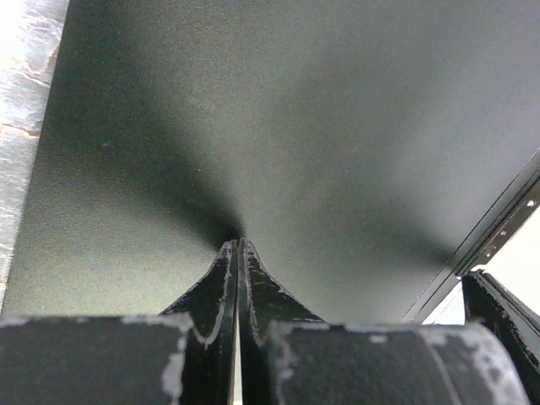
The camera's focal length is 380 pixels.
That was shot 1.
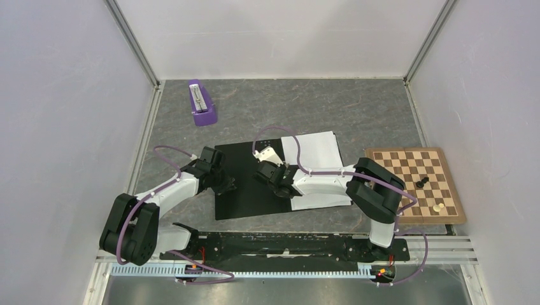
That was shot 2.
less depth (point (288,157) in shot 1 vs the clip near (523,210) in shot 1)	point (288,157) in shot 1
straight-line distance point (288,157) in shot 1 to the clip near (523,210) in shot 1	0.190m
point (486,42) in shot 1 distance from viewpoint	0.151m
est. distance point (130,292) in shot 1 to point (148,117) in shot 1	0.071m
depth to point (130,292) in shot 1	0.142m
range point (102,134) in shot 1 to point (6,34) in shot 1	0.032m
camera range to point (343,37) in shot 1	0.120m
